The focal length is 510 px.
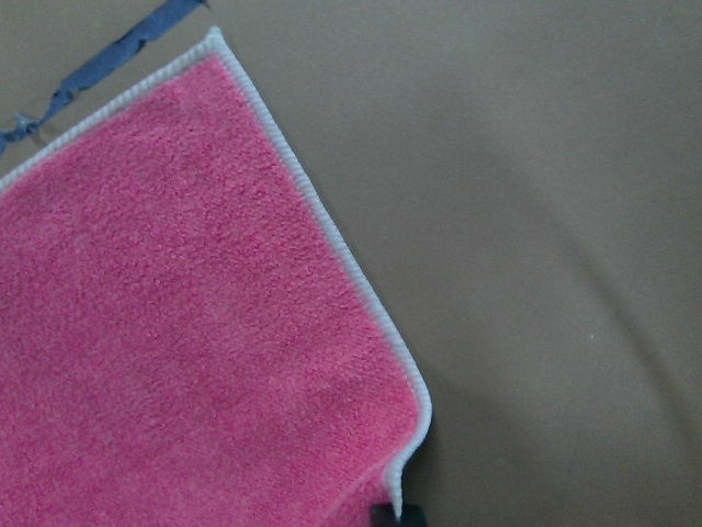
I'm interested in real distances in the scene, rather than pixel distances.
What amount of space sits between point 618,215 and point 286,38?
147mm

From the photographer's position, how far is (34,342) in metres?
0.220

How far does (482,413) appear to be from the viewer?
200 mm

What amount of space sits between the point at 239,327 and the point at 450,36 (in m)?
0.143

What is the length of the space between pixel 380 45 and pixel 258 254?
9.6 centimetres

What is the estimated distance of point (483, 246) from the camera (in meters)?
0.198

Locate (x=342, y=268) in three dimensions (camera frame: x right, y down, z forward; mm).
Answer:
(-4, 3, 204)

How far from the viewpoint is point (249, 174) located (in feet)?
0.679

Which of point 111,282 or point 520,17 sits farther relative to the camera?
point 111,282

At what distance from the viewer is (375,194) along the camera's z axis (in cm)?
20.3

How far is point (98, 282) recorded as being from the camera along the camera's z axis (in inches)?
8.52

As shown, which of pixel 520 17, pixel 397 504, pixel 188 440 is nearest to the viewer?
pixel 397 504

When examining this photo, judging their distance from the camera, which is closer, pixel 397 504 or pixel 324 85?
pixel 397 504

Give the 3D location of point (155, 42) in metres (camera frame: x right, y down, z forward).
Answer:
(-0.083, -0.092, 0.212)

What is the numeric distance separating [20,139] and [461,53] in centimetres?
19.2

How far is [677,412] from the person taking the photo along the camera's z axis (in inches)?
7.49

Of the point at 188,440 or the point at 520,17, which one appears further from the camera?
the point at 188,440

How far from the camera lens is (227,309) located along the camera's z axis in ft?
0.689

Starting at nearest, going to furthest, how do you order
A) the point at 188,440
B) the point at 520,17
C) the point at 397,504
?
1. the point at 397,504
2. the point at 520,17
3. the point at 188,440

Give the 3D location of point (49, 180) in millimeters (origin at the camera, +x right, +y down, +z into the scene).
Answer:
(-131, -35, 219)

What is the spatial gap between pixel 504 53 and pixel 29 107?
202mm

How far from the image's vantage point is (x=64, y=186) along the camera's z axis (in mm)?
217

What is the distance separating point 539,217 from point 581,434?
3.34 inches
